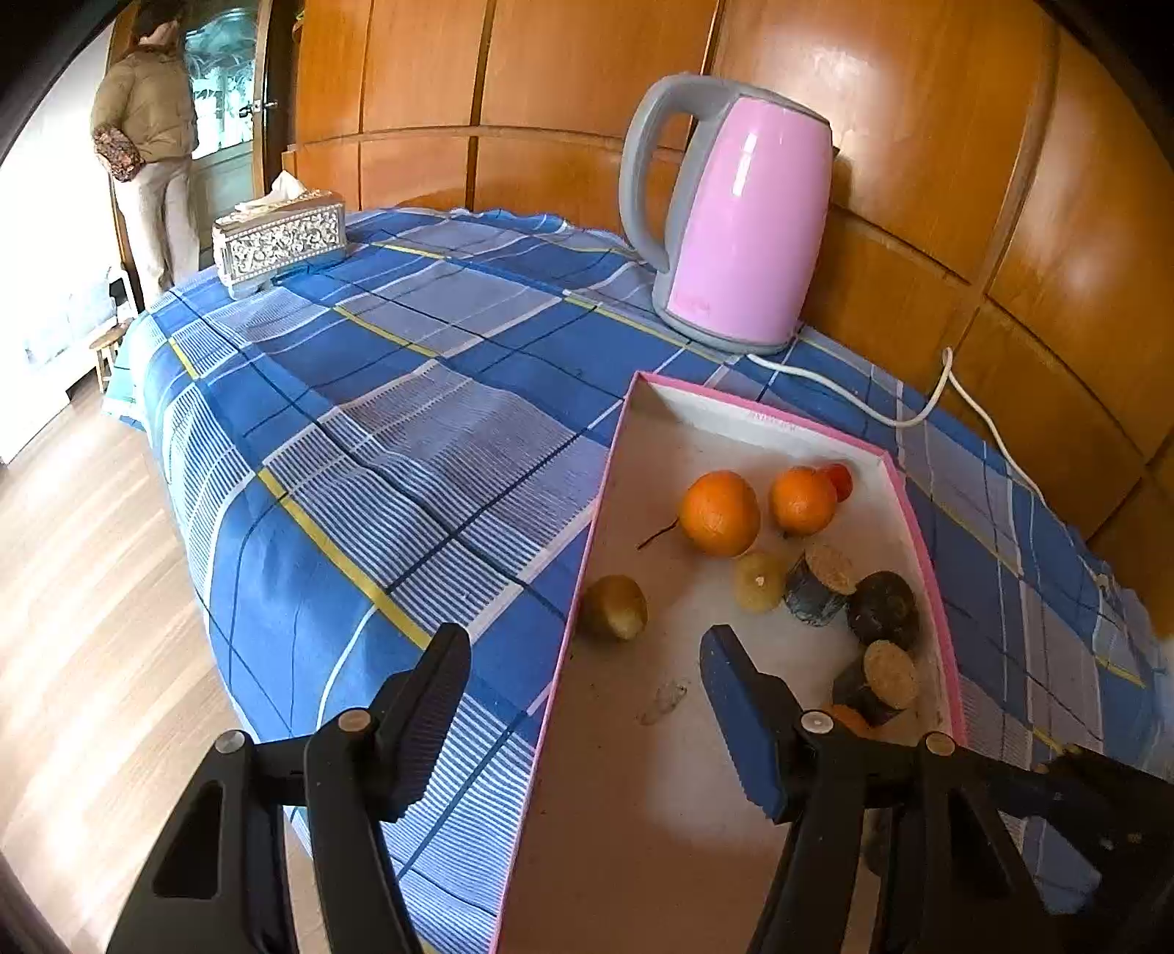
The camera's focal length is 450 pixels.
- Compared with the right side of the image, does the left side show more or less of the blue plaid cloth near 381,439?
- More.
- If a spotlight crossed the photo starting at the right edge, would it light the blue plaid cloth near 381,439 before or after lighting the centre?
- After.
